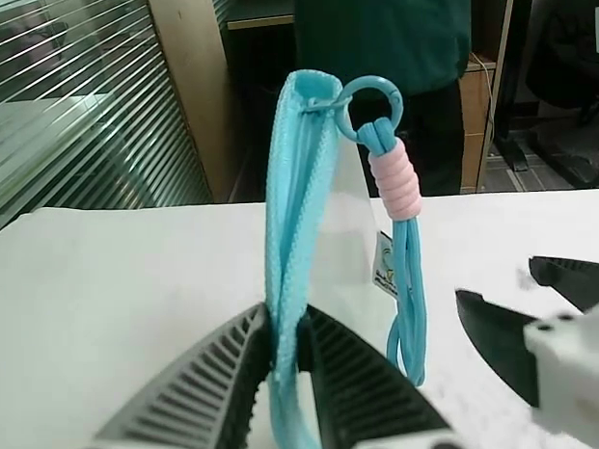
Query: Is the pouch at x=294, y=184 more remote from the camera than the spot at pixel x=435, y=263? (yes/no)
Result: No.
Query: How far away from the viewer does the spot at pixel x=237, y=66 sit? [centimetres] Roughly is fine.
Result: 164 cm.
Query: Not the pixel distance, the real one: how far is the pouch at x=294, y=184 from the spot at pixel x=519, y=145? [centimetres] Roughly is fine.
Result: 218 cm.
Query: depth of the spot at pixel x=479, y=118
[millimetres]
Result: 1246 mm.
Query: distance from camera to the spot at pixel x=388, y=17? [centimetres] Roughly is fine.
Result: 90 cm.
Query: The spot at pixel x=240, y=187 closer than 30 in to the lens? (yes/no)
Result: No.
